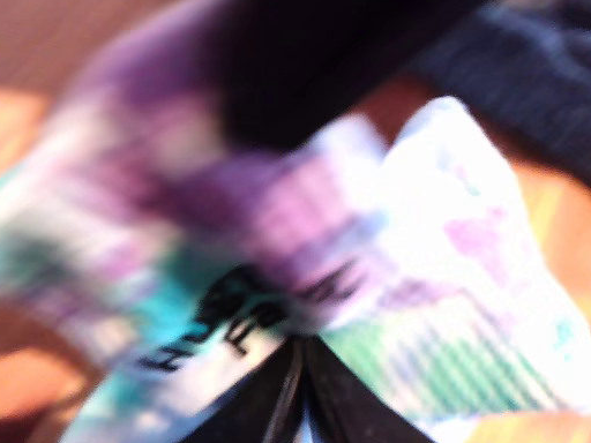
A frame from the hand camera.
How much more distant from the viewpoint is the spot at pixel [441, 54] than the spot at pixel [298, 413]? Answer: Depth-wise, the spot at pixel [441, 54] exceeds the spot at pixel [298, 413] by 2.6 in.
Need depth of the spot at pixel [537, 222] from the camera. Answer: The range from the camera to the spot at pixel [537, 222] is 7.0 in.
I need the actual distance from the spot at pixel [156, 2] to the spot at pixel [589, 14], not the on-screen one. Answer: The spot at pixel [589, 14] lies at a distance from the spot at pixel [156, 2] of about 5.9 in.
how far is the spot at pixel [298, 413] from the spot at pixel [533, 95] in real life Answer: The distance separating the spot at pixel [533, 95] and the spot at pixel [298, 413] is roughly 5.3 in.
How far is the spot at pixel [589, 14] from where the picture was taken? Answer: From the viewpoint of this photo, the spot at pixel [589, 14] is 7.5 in away.
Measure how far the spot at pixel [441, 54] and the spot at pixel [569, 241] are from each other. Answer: Taking depth into account, the spot at pixel [441, 54] and the spot at pixel [569, 241] are 3.0 in apart.
